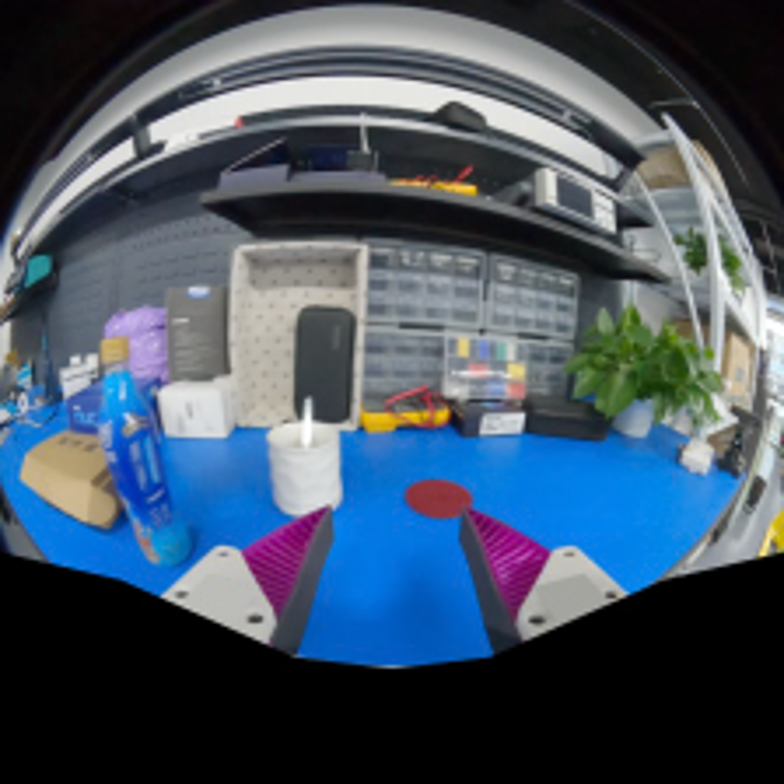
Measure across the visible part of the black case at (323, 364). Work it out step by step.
Real size ≈ 10.4 cm
Opposite edges: (295, 364), (351, 364)
Apparent size = 351 - 295 = 56 px
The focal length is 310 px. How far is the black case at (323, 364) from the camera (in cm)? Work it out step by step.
Distance = focal length * real size / apparent size = 310 * 10.4 / 56 = 57.6 cm
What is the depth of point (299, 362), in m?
0.540
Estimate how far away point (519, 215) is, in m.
0.472
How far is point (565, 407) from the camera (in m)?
0.583
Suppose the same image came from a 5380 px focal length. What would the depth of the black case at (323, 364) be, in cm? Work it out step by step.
Distance = focal length * real size / apparent size = 5380 * 10.4 / 56 = 999.1 cm
